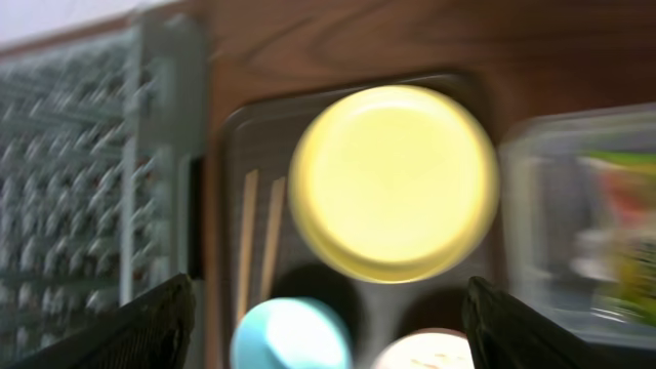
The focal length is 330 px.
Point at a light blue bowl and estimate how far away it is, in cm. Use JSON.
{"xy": [290, 336], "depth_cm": 35.6}
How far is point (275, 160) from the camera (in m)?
0.37
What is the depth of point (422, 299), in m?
0.32
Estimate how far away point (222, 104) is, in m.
0.41
